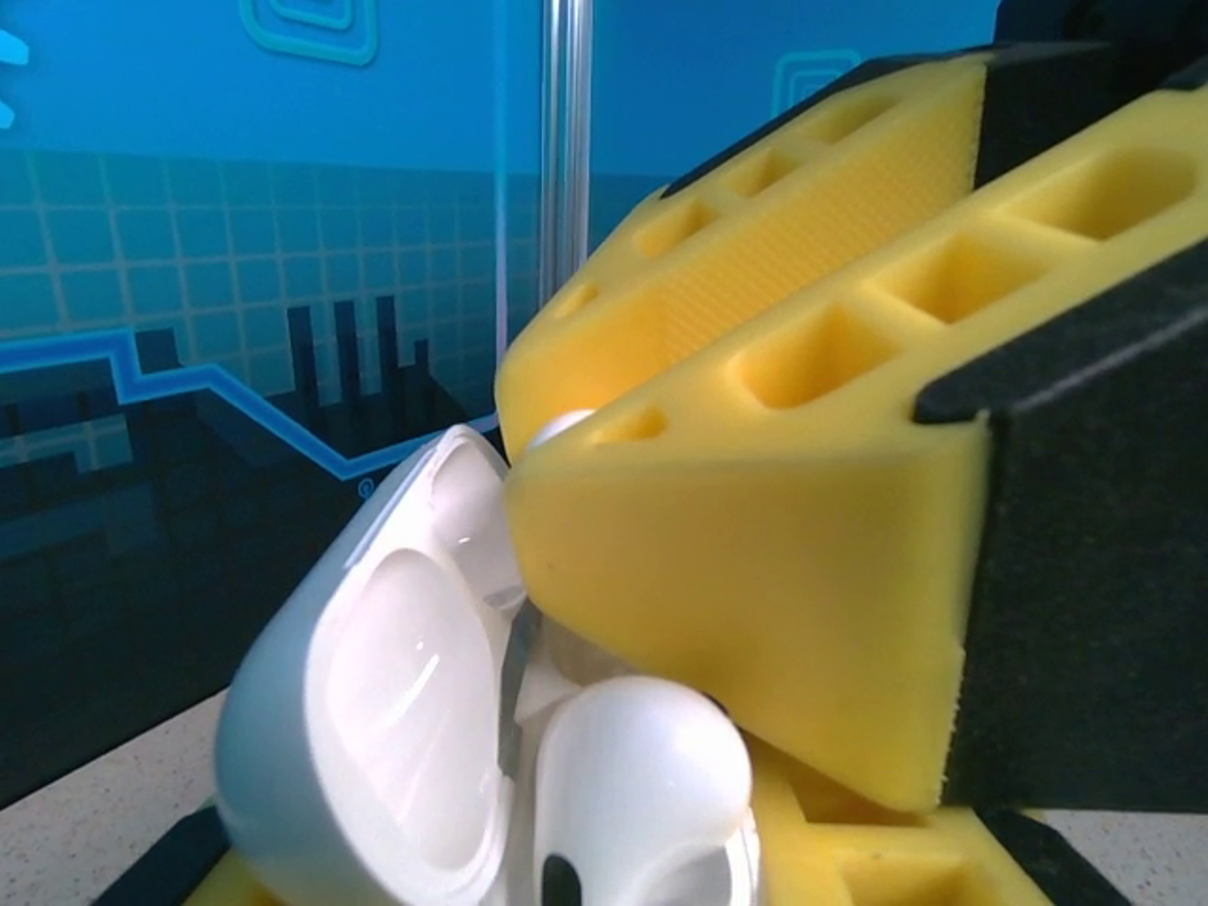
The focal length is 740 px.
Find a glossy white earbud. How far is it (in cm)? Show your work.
Pixel: (644, 765)
Endpoints: (536, 790), (750, 790)
Apparent size = 750 − 536 = 214 px
Actual size ≈ 1.7 cm
Distance from the camera = focal length × actual size ÷ apparent size = 740 × 1.7 ÷ 214 = 5.9 cm
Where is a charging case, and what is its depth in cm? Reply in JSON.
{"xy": [367, 791], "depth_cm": 4.6}
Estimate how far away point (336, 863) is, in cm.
4.5
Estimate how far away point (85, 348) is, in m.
0.462
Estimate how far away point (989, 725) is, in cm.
5.0
